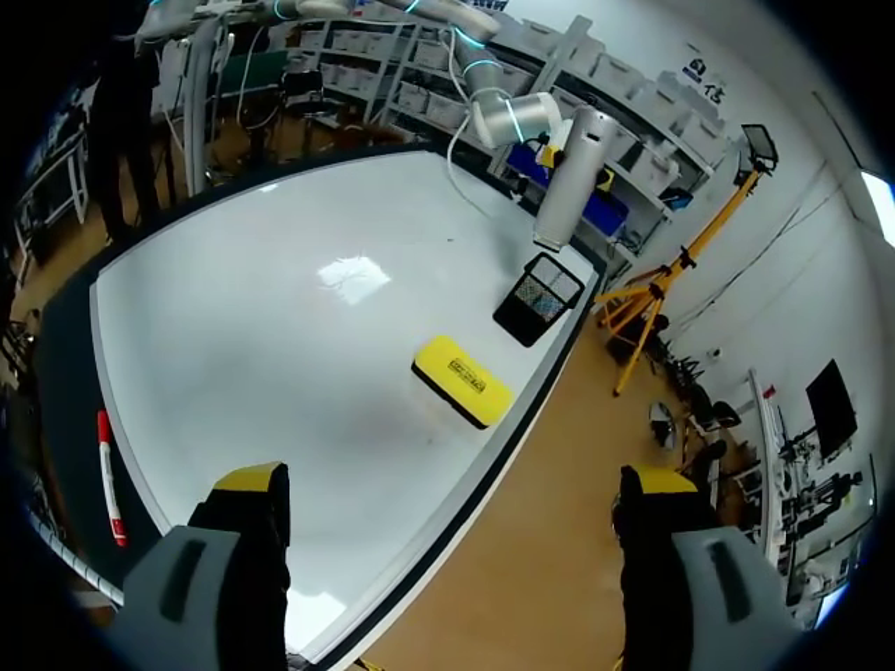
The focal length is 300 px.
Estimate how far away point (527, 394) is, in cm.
36.2
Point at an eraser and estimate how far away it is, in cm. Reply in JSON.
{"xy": [464, 380], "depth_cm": 30.7}
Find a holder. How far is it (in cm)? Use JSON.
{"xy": [539, 298], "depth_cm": 36.4}
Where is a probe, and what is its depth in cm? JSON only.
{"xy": [571, 174], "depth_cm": 26.9}
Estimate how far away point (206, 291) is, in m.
0.266
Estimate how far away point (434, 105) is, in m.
1.669
